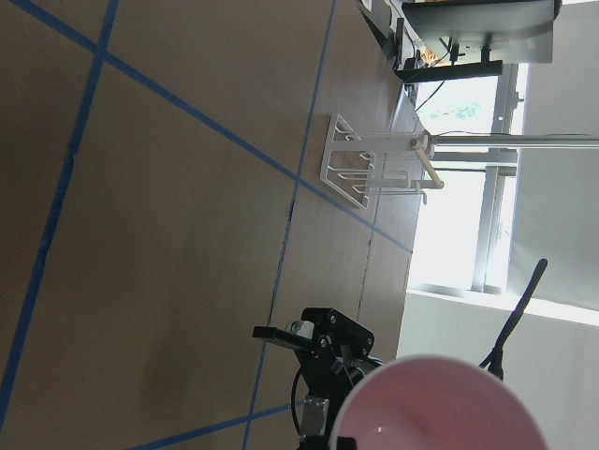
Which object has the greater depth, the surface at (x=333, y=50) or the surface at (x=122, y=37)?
The surface at (x=333, y=50), I'd say.

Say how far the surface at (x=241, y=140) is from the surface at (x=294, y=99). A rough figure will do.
approx 16 cm

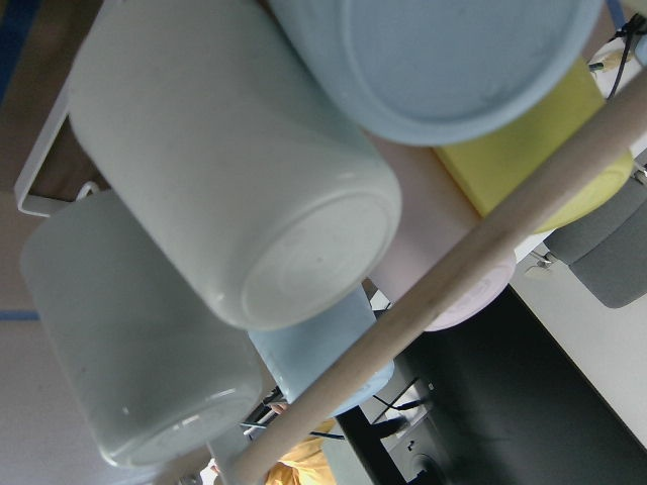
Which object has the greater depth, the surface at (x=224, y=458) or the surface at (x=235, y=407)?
The surface at (x=224, y=458), I'd say.

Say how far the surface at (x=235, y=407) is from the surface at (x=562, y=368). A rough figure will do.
approx 43 cm

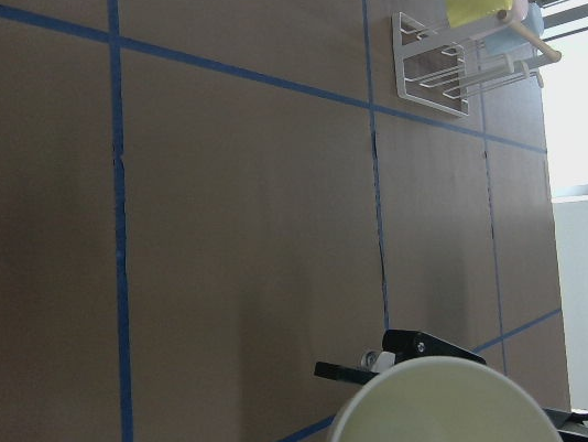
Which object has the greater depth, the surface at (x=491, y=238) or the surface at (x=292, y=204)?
The surface at (x=491, y=238), I'd say.

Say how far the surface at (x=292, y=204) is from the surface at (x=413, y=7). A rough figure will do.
approx 47 cm

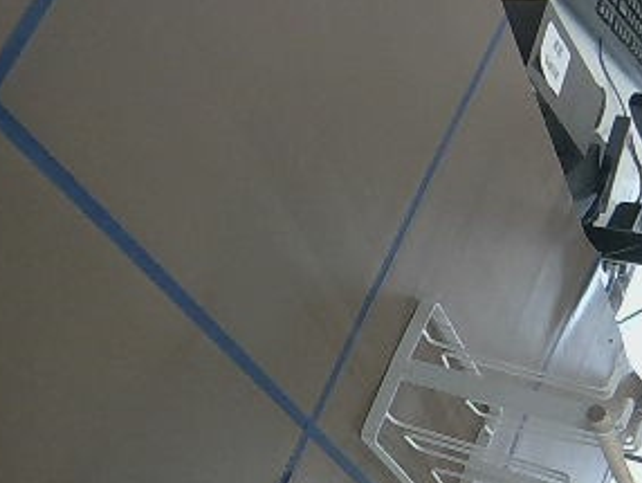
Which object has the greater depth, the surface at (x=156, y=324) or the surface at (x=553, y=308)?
The surface at (x=553, y=308), I'd say.

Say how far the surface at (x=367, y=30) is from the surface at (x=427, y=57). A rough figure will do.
approx 9 cm

